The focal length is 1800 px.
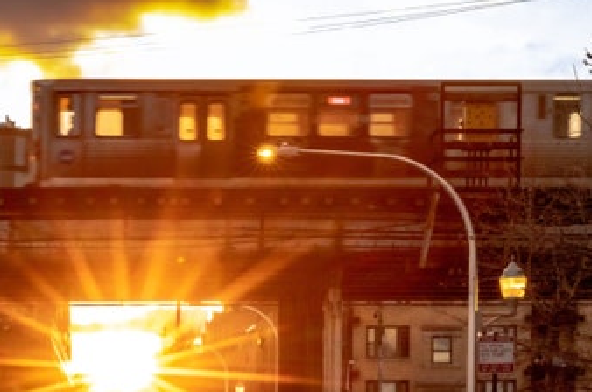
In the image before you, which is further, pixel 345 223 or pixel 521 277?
pixel 345 223

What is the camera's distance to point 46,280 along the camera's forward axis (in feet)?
167

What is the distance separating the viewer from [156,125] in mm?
43833

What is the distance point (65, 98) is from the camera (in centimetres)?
4376

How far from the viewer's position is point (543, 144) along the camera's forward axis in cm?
4469

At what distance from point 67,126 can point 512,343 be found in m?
19.5

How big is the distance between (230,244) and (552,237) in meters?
21.7

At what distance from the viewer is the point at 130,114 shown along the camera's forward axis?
43599mm

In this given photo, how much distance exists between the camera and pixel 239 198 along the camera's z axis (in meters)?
44.5

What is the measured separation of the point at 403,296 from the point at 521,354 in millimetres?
25516

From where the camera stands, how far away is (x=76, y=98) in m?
43.8

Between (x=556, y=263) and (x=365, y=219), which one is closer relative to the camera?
(x=556, y=263)

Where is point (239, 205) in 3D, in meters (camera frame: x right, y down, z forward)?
(-1.40, 0.24, 44.48)

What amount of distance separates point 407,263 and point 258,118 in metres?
5.68

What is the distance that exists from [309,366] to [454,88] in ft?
50.0

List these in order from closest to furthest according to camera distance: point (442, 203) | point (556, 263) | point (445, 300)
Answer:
point (556, 263), point (442, 203), point (445, 300)

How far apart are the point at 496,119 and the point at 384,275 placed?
7706 mm

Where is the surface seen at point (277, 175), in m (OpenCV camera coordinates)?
(-0.46, -0.50, 44.55)

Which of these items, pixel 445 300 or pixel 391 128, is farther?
pixel 445 300

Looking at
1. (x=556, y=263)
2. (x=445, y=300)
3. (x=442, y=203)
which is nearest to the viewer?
(x=556, y=263)

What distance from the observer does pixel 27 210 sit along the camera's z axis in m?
44.6

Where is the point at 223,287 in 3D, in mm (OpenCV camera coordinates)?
(-2294, 2908, 57044)

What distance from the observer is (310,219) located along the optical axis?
1750 inches
